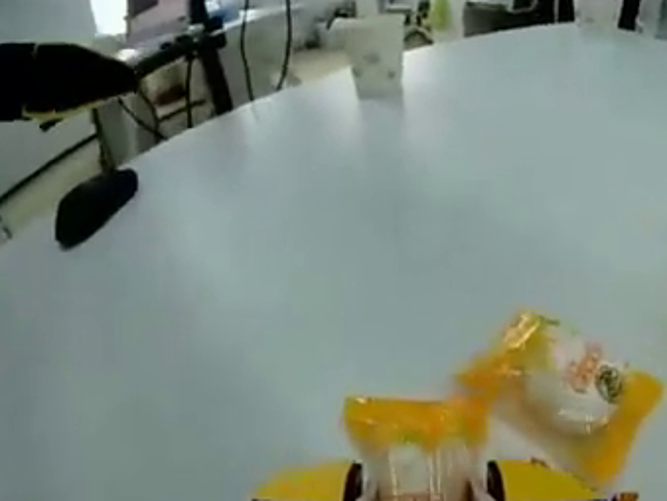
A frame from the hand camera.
### How far is the spot at (119, 357) beyond the spot at (474, 383) as seen from the camera, in mm? Roughly is fine.
62

### Of the spot at (293, 356) and the spot at (636, 182), which has the smaller depth?
spot at (293, 356)

### I need the actual distance from the spot at (474, 383) to the spot at (119, 357), not the on-screen one. (Unit: mm) Roughly is fine.
184

### From the camera, how far is the spot at (229, 334), in mm? Roughly is fine.
201

### depth of the spot at (620, 154)
(Unit: mm) Roughly is fine.
256

